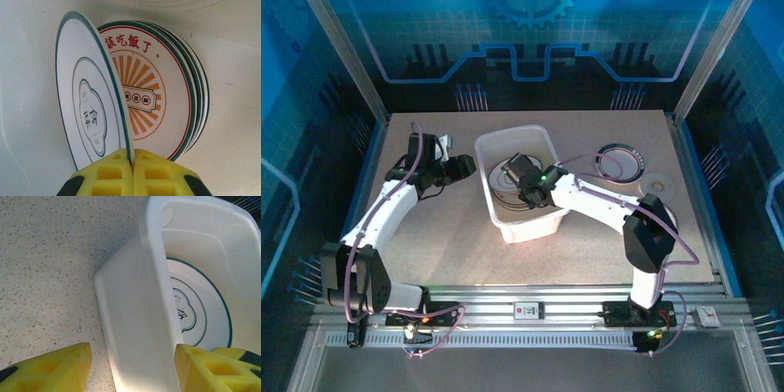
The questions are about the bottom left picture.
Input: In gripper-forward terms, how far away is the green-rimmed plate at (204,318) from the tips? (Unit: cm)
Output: 14.0
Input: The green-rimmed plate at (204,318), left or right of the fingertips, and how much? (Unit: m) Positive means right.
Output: +0.113
